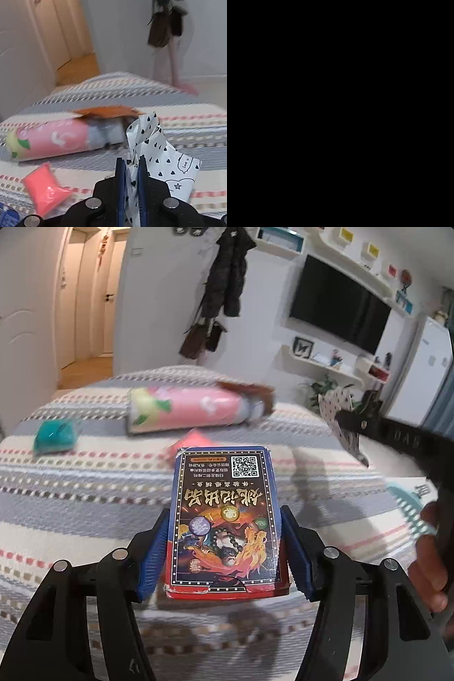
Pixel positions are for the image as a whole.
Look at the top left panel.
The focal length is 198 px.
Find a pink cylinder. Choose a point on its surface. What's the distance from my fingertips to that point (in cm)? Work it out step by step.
Where the fingertips would meet: at (133, 172), depth: about 12.9 cm
Pink cylinder: at (55, 140), depth: about 23.6 cm
Forward = object depth - fingertip depth = 23.6 - 12.9 = 10.7 cm
Right of the fingertips: about -9.7 cm
Down from the fingertips: about -0.8 cm
Straight-line distance = sqrt(forward^2 + right^2 + down^2) = sqrt(10.7^2 + (-9.7)^2 + (-0.8)^2) = 14.5 cm
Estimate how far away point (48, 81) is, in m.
2.266
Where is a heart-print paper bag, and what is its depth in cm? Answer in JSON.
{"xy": [164, 159], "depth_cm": 15.5}
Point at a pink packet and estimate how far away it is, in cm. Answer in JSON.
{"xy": [44, 191], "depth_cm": 19.7}
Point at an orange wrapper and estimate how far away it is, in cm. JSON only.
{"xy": [106, 112], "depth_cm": 23.6}
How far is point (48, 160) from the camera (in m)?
0.266
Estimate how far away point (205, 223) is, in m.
0.072
